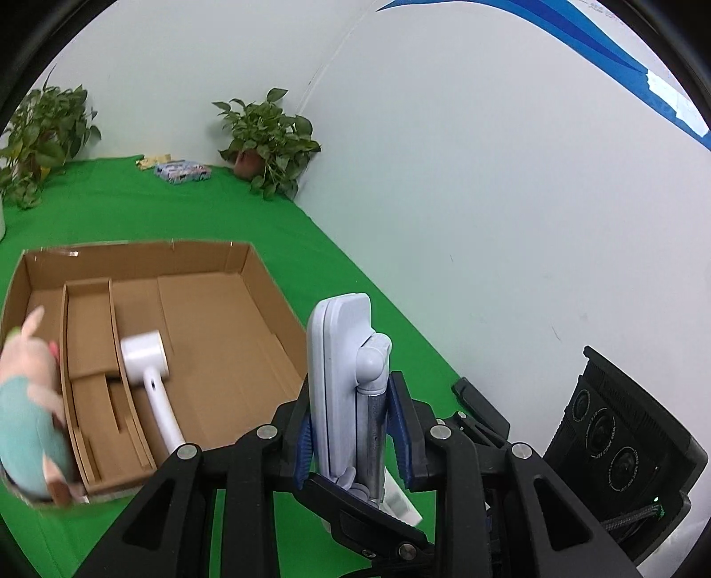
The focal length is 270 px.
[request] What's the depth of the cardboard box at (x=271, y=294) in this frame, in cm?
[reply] I'd estimate 43.5 centimetres.
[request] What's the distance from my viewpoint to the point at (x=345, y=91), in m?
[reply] Somewhere near 0.780 metres.
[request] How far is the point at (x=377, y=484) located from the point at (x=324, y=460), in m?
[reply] I'd say 0.039 metres.
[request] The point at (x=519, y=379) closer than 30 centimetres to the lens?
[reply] nope
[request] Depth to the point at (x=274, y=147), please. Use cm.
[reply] I'd estimate 82.2 centimetres.
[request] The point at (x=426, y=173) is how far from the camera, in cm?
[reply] It's roughly 64.8 centimetres from the lens.
